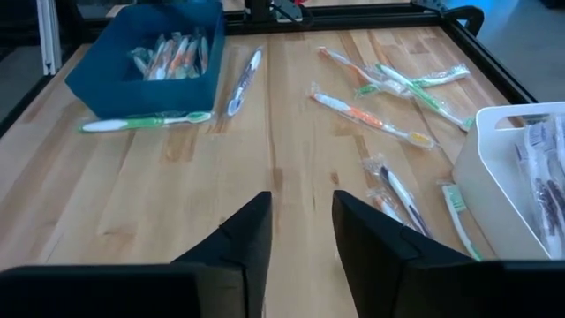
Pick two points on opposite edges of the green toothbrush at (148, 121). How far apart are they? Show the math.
Physical size ≈ 17.9 cm
Edge pixels: (81, 128), (211, 116)
Apparent size = √((211 - 81)² + (128 - 116)²) = 131 px
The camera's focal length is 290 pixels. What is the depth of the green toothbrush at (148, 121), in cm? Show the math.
Distance from the camera = focal length × physical size / apparent size = 290 × 17.9 / 131 = 39.6 cm
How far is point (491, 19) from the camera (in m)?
2.379
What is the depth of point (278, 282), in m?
0.257
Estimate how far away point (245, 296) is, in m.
0.062
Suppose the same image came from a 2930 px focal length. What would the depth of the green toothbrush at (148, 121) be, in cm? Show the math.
Distance from the camera = focal length × physical size / apparent size = 2930 × 17.9 / 131 = 400.4 cm
